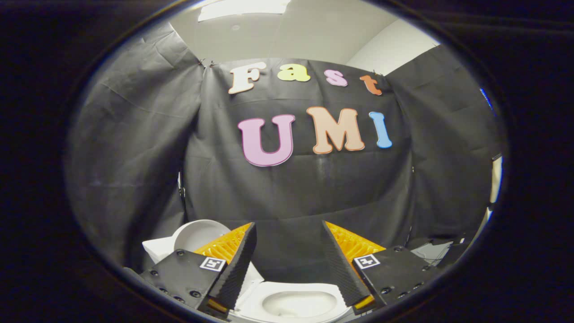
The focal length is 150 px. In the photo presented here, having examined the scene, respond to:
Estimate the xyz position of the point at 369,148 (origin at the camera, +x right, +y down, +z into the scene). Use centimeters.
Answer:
(46.3, -12.7, 77.7)

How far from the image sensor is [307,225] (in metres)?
0.675

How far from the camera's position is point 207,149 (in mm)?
688

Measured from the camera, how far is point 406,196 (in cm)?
77.3

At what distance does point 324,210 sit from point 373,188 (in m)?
0.329

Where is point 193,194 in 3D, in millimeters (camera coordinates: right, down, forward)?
(-487, 156, 612)

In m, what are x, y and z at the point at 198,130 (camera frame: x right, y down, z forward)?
(-0.527, -0.242, 0.693)

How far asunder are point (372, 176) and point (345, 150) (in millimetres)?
242

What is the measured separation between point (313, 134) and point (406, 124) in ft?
3.102

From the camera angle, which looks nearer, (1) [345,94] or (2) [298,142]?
(2) [298,142]

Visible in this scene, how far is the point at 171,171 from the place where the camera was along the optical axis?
0.530 metres

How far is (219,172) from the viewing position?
675 mm

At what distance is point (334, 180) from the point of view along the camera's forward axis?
71.9 centimetres

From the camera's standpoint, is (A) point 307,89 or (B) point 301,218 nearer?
(B) point 301,218

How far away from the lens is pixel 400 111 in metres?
0.943

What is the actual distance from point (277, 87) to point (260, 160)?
1.705 feet

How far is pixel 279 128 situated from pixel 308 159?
227 millimetres

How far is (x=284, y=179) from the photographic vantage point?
0.700m

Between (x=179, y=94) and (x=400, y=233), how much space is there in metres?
1.732

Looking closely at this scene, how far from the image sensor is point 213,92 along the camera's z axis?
73.2 cm

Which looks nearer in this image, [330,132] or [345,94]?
[330,132]
